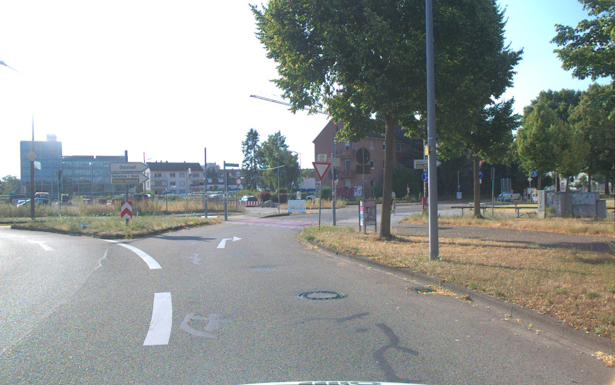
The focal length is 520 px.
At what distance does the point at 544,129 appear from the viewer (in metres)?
59.9

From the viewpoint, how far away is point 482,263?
33.9 ft

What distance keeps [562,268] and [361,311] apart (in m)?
4.23

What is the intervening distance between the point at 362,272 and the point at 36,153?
24285mm

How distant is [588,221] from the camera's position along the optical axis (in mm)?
20405

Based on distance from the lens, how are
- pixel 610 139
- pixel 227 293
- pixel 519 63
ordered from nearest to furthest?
1. pixel 227 293
2. pixel 519 63
3. pixel 610 139

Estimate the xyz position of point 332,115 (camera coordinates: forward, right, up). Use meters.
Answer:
(19.25, 0.76, 2.61)

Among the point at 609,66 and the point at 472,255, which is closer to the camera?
the point at 609,66

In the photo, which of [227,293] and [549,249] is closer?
[227,293]

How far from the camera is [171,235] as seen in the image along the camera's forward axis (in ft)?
68.4

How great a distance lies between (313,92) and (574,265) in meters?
10.8

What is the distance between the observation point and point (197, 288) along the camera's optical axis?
8.64 meters

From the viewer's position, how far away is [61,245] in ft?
54.8

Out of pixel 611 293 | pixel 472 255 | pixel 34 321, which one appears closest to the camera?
pixel 34 321

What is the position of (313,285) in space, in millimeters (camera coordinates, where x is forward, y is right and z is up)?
(8899, 23, -1575)

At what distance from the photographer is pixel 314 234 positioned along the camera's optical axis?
18425 millimetres

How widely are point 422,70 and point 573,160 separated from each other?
62.2m

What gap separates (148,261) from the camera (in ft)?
40.5

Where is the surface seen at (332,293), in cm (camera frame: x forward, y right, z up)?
(812, 30, -156)

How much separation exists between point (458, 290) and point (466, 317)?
1.65 m

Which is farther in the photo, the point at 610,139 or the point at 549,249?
the point at 610,139

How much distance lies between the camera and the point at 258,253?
550 inches

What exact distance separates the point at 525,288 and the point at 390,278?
256 centimetres
